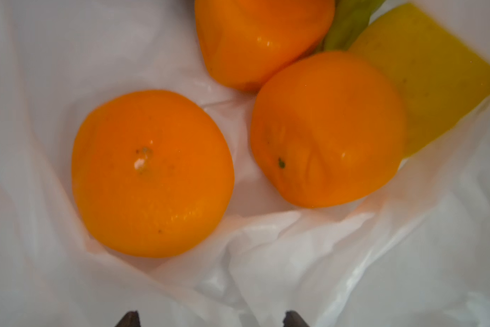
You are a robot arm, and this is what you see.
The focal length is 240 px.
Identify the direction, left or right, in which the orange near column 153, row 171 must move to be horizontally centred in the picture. right
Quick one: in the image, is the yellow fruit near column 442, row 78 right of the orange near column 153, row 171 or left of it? right
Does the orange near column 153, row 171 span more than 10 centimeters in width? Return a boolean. false
